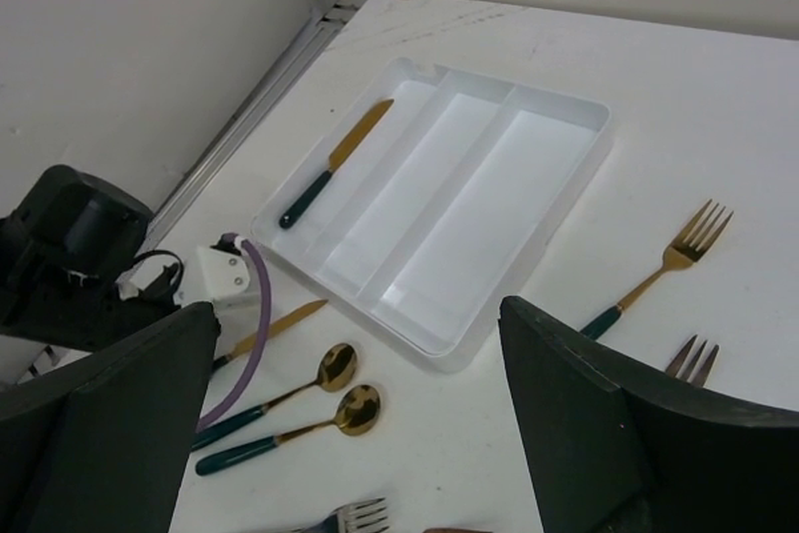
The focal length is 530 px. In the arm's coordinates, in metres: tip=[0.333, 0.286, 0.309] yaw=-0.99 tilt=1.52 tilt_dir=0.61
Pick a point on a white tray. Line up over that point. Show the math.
White tray: at (573, 119)
Where the gripper would land: (527, 494)
Offset right in the picture ≈ 0.100 m
Offset up in the picture ≈ 0.311 m
Picture right, in the arm's axes = (cos(yaw), sin(yaw)) = (cos(-0.99), sin(-0.99)) = (0.549, -0.836)
Picture up, in the arm's axes = (-sin(yaw), cos(yaw)) = (0.836, 0.549)
Move = offset right · picture right + offset up · picture up = 0.100 · (0.549, -0.836) + 0.311 · (0.836, 0.549) = (0.315, 0.087) m
Target = tip + move = (0.333, 0.286) + (0.315, 0.087) = (0.648, 0.373) m
Distance to move = √(0.315² + 0.087²) = 0.327 m
Lined up already (within 0.02 m)? 0.327 ≥ 0.02, so no
